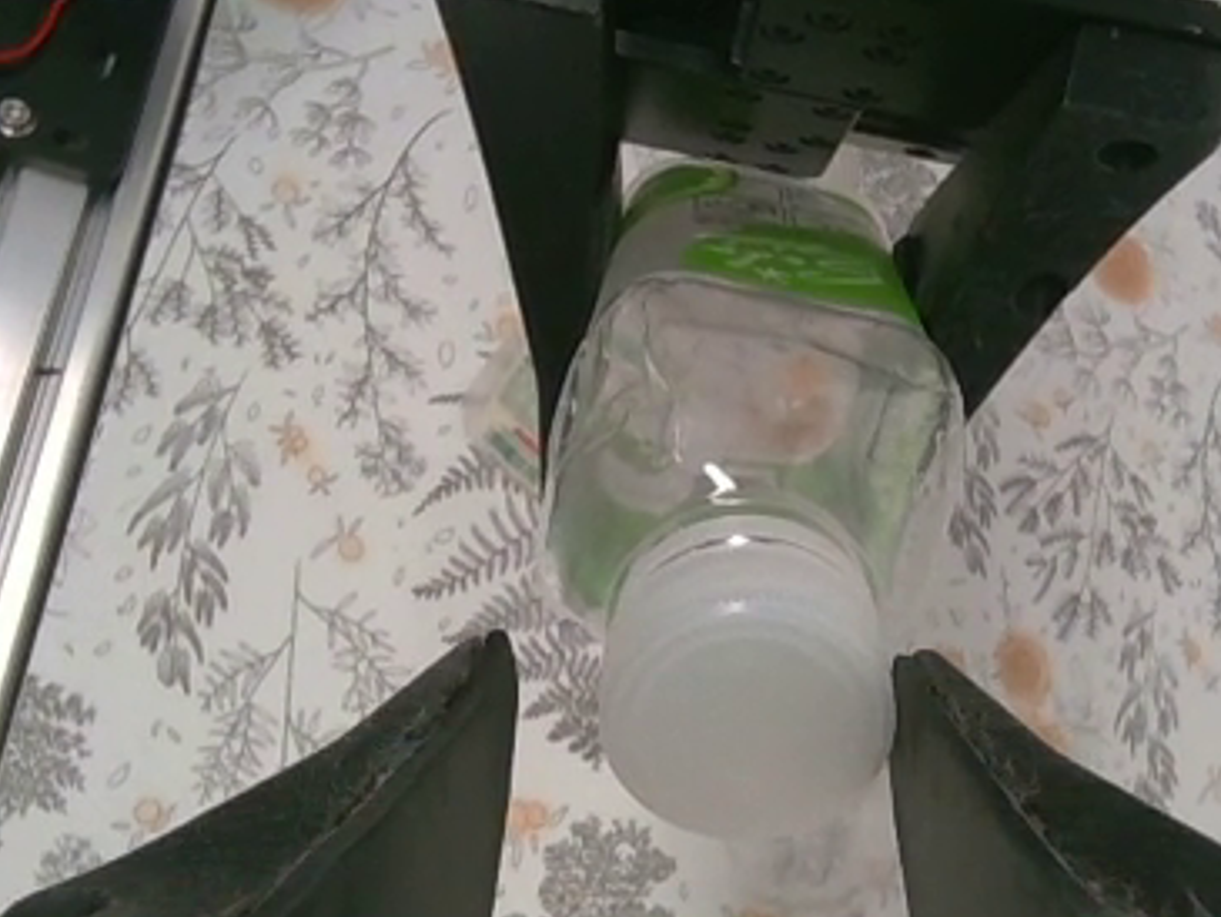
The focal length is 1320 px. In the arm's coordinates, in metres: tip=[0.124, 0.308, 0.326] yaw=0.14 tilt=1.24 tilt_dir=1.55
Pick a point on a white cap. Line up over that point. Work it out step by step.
White cap: pixel (747, 664)
Spot straight below the gripper: (697, 675)
Offset right in the image ≈ 0.000 m
Offset up in the image ≈ -0.001 m
Image right, in the arm's axes = (cos(yaw), sin(yaw)) = (cos(0.14), sin(0.14)) = (0.990, 0.140)
Image up, in the arm's axes = (-sin(yaw), cos(yaw)) = (-0.140, 0.990)
Move = offset right · image right + offset up · image up = 0.000 · (0.990, 0.140) + (-0.001) · (-0.140, 0.990) = (0.000, -0.001) m
Target = tip + move = (0.124, 0.308) + (0.000, -0.001) = (0.124, 0.307) m
Length of the move = √(0.000² + (-0.001)²) = 0.001 m
Lined up before the move (within 0.02 m)? 0.001 < 0.02, so yes
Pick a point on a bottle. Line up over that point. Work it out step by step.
Bottle: pixel (761, 413)
Spot straight below the gripper: (697, 675)
Offset right in the image ≈ 0.014 m
Offset up in the image ≈ 0.038 m
Image right, in the arm's axes = (cos(yaw), sin(yaw)) = (cos(0.14), sin(0.14)) = (0.990, 0.140)
Image up, in the arm's axes = (-sin(yaw), cos(yaw)) = (-0.140, 0.990)
Move = offset right · image right + offset up · image up = 0.014 · (0.990, 0.140) + 0.038 · (-0.140, 0.990) = (0.009, 0.040) m
Target = tip + move = (0.124, 0.308) + (0.009, 0.040) = (0.133, 0.348) m
Length of the move = √(0.009² + 0.040²) = 0.041 m
Lined up before the move (within 0.02 m)? 0.041 ≥ 0.02, so no
